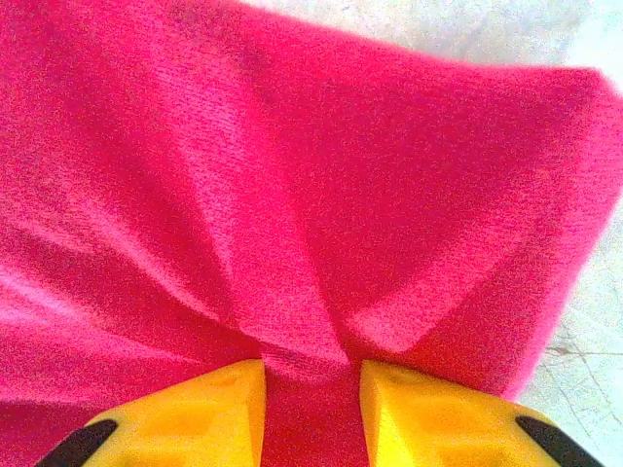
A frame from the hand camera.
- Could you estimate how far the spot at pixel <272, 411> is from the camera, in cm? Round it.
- 9 cm
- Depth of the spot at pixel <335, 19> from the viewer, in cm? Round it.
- 7 cm
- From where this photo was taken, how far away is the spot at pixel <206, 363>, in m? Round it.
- 0.08 m
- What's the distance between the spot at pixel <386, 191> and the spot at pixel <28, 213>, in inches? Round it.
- 3 in
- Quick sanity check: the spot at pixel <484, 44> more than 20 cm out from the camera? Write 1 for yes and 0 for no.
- 0
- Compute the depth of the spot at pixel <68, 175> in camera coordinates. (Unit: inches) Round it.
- 3 in
